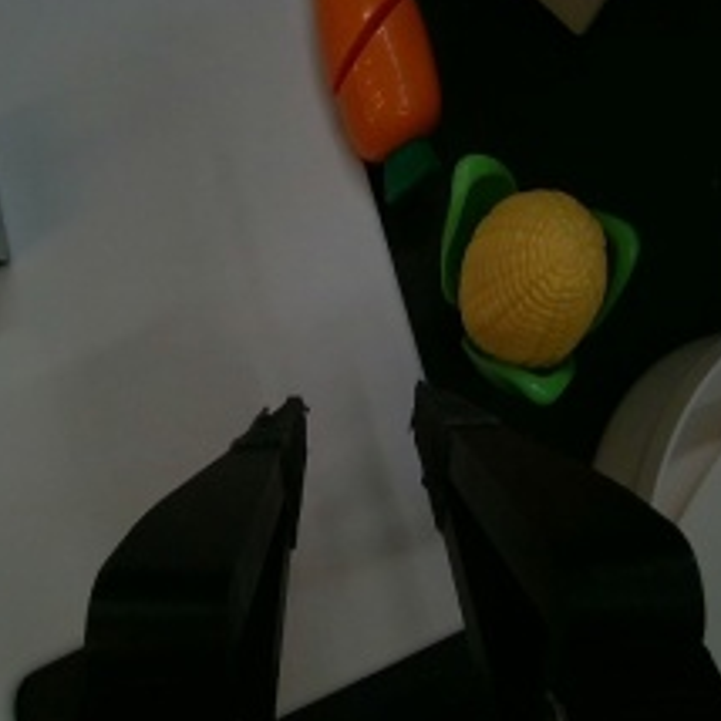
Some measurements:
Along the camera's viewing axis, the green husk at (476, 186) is 6 in out.
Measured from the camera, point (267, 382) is 8 in away.
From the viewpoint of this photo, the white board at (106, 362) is 8 in away.
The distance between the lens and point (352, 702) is 8 in.
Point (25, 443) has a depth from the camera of 8 in.
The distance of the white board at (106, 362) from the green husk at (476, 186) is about 6 in.
